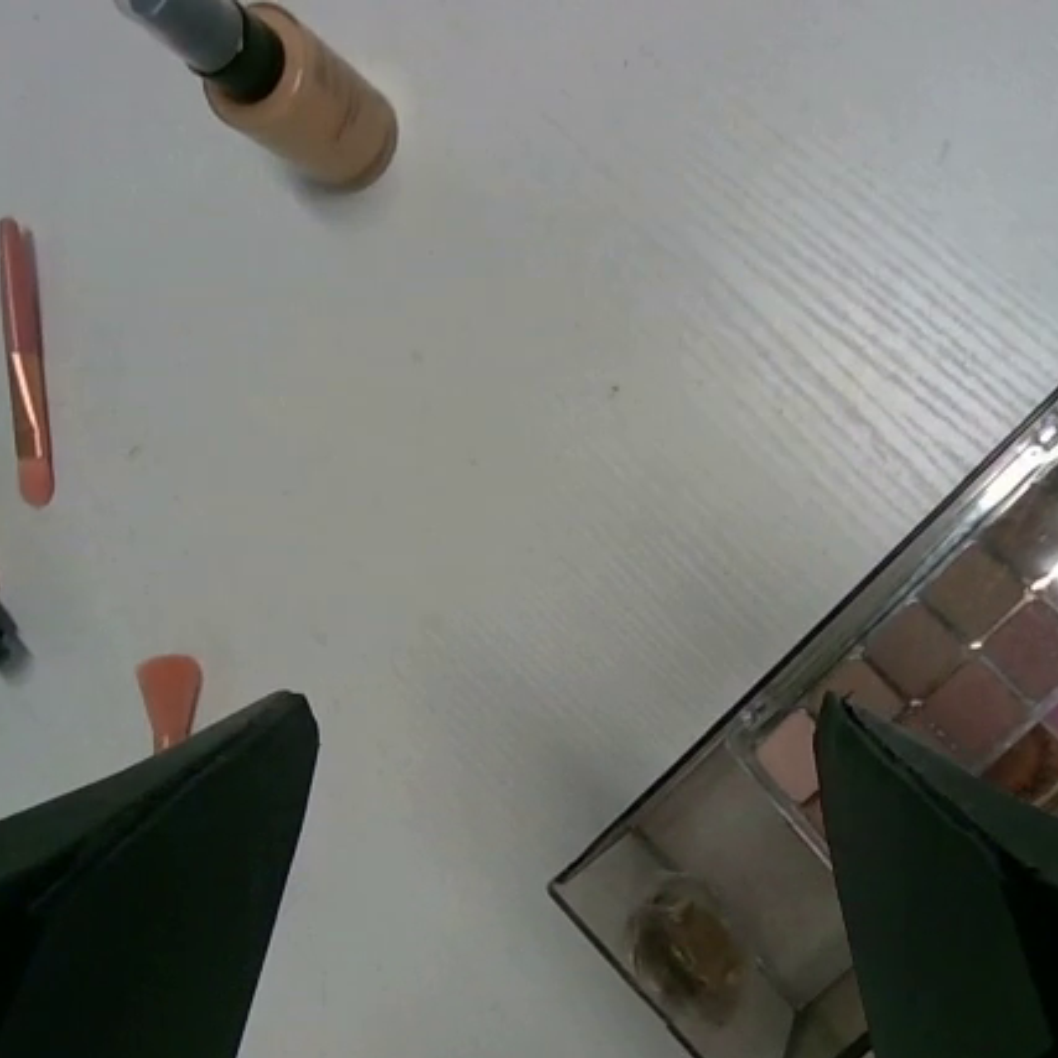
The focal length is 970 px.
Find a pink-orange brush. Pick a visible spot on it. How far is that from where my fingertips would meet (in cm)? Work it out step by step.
Where the fingertips would meet: pixel (563, 717), depth ≈ 14.9 cm
Pink-orange brush: pixel (18, 266), depth ≈ 36.6 cm
Ahead = object depth − fingertip depth = 36.6 − 14.9 = 21.7 cm
Right of the fingertips ≈ -21.7 cm
Down from the fingertips ≈ -14.7 cm
Straight-line distance = √(ahead² + right² + down²) = √(21.7² + (-21.7)² + (-14.7)²) = 34.0 cm
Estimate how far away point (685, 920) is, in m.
0.27
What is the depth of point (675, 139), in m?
0.29
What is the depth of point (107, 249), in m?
0.36
